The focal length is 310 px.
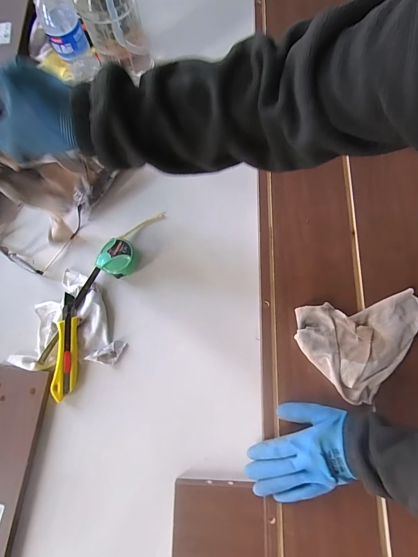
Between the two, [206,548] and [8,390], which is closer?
[206,548]

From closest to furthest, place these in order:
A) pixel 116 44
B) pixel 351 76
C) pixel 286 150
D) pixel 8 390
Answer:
pixel 351 76
pixel 286 150
pixel 8 390
pixel 116 44

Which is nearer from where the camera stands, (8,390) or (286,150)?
(286,150)

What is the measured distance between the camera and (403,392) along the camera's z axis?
496 millimetres

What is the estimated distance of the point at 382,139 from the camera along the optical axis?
0.918ft

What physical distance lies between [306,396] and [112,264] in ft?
1.256

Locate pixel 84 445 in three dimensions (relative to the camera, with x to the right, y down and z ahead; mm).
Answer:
(-202, 268, 510)

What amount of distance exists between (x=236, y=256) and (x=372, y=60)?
1.162 feet

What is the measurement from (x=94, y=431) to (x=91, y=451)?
0.029 m

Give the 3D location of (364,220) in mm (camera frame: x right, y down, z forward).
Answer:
(291, -110, 577)

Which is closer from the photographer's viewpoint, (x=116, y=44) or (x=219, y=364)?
(x=219, y=364)

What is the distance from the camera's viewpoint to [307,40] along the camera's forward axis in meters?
0.256

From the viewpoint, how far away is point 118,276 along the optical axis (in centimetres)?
54.3

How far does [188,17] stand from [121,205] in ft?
1.934

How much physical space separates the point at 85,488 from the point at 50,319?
276mm

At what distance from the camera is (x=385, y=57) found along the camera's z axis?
213 mm

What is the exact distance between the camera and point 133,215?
1.951 feet

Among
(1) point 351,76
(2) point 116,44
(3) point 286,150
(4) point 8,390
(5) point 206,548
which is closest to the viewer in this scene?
(1) point 351,76

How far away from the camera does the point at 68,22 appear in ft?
1.772

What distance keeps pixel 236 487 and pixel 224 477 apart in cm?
2.4

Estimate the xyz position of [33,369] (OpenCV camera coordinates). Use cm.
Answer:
(-29.0, 14.9, 51.7)

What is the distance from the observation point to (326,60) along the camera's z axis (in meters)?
0.249

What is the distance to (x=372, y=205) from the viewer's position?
1.831 ft
